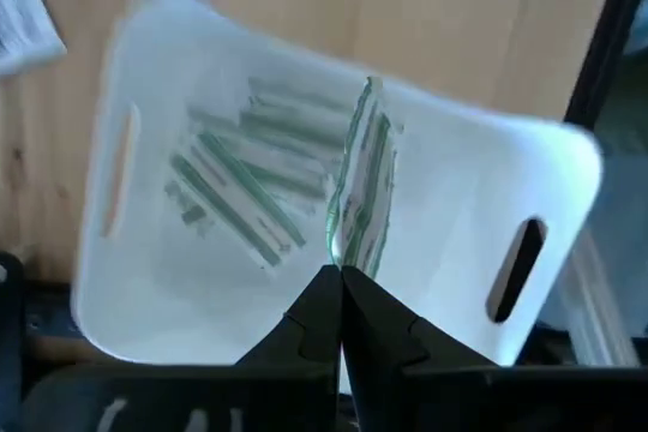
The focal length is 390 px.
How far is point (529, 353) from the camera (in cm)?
23.8
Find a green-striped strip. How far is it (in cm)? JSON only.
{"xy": [181, 167], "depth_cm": 21.7}
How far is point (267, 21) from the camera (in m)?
0.200
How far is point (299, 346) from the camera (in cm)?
6.2
